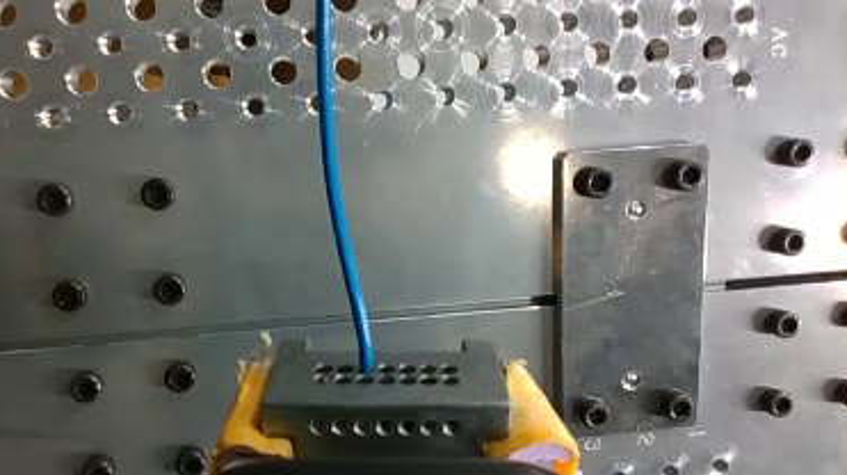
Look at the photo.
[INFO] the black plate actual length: 99 mm
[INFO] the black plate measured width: 52 mm
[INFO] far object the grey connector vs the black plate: the black plate
